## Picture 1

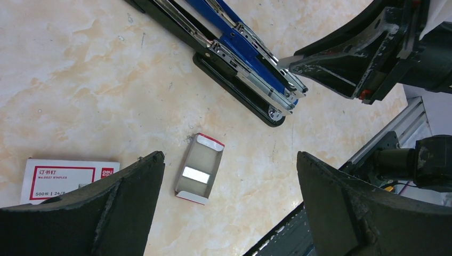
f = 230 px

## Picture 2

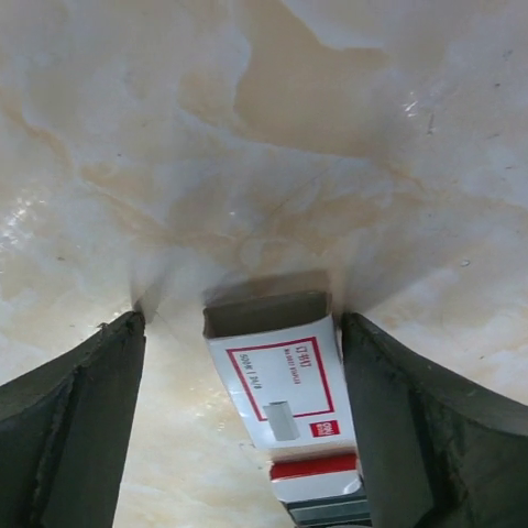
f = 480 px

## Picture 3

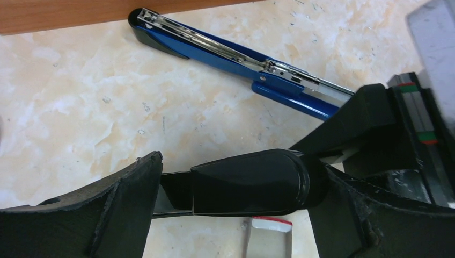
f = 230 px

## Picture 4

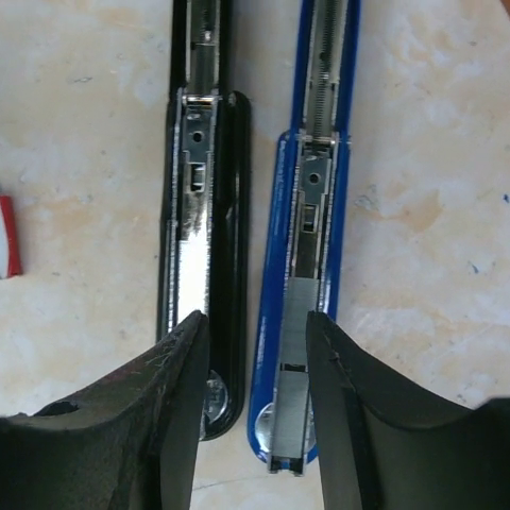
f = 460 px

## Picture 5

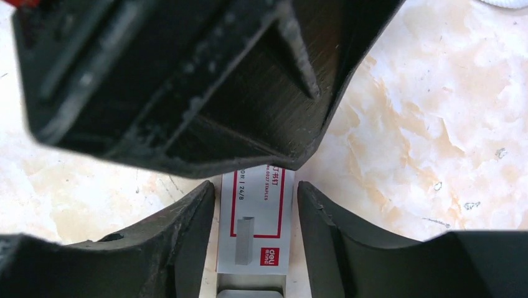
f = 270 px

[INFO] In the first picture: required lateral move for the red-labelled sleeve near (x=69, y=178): left
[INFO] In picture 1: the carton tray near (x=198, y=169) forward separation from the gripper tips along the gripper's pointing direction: 5 centimetres
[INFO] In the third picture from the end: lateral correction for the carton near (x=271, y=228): right: 4 centimetres
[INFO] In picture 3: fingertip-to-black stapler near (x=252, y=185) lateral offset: right: 1 centimetre
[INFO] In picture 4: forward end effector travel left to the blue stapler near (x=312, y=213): 5 centimetres
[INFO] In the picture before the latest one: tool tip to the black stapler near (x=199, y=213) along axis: 5 centimetres
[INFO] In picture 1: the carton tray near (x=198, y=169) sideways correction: left: 4 centimetres
